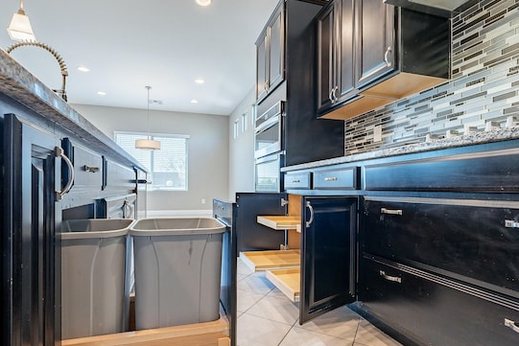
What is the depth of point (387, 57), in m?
1.638
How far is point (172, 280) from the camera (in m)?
0.755
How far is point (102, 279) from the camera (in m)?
0.694
